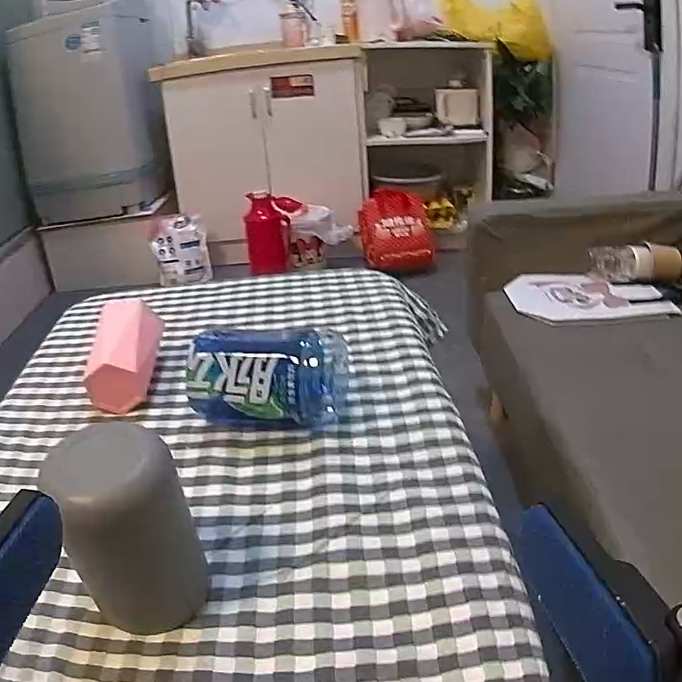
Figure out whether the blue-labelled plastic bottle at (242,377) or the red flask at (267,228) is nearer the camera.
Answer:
Should be the blue-labelled plastic bottle.
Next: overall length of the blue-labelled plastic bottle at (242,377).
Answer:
My estimate is 11.7 centimeters.
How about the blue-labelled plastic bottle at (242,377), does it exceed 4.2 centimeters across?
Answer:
Yes.
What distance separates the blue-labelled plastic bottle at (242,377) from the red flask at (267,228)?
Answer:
About 134.1 centimeters apart.
